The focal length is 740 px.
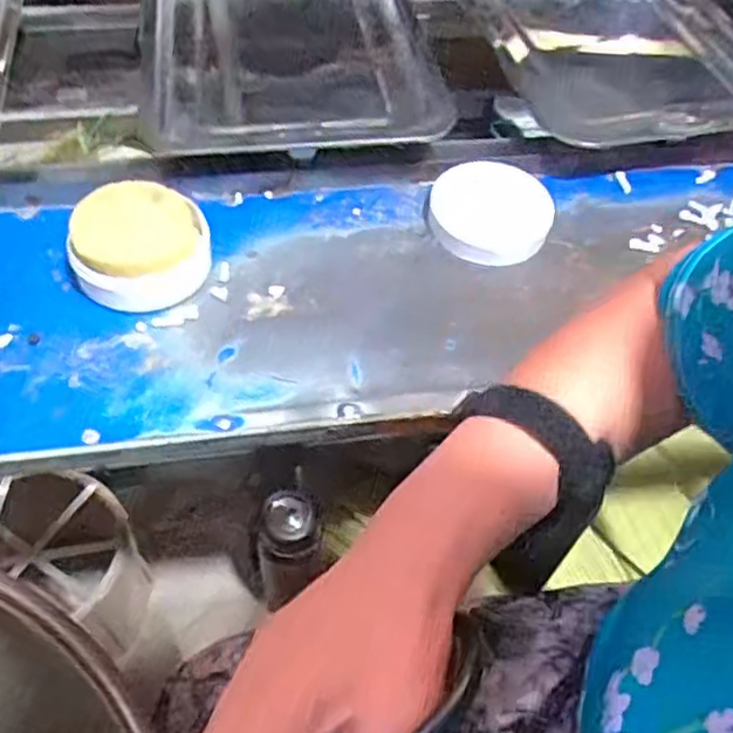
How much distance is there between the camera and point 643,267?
0.616 metres

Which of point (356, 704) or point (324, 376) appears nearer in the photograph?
point (356, 704)

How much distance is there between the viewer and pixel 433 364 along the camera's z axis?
21.37 inches

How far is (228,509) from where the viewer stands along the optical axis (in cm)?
108.7

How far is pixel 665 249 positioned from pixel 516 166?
0.150 m

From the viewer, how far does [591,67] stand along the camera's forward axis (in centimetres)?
109.1

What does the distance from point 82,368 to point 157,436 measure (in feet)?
0.286

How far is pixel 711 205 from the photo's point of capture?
2.181 feet

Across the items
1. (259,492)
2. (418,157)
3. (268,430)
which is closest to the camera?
(268,430)

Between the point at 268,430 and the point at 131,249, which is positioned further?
the point at 131,249

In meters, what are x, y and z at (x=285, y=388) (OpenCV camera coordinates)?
(-0.057, 0.015, 0.518)

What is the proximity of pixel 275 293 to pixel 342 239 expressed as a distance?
8.8cm

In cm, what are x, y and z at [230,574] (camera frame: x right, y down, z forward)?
(-19.3, 29.4, 104.3)

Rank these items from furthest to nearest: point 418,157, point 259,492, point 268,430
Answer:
1. point 259,492
2. point 418,157
3. point 268,430

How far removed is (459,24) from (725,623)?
0.825m

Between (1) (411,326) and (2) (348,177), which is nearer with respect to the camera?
(1) (411,326)

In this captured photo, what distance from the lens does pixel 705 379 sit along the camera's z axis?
1.073ft

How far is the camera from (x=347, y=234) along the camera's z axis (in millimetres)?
636

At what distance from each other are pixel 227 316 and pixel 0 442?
0.592 feet

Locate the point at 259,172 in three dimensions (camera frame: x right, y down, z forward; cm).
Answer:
(-9.4, -17.1, 64.9)

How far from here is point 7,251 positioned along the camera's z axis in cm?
59.9

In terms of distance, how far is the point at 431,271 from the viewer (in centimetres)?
61.8

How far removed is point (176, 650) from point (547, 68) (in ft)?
3.061
